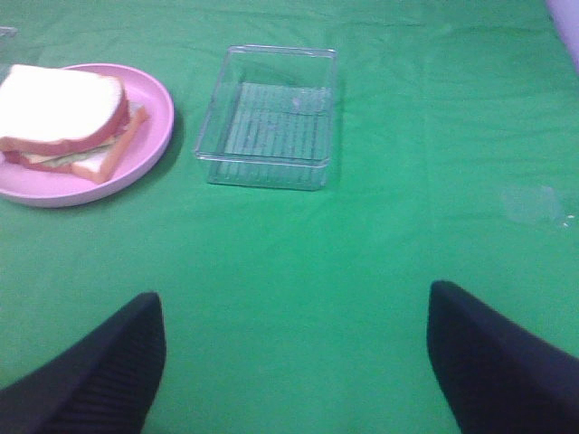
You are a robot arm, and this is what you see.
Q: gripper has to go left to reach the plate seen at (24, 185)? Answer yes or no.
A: Yes.
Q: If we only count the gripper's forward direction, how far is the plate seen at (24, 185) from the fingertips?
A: Roughly 331 mm.
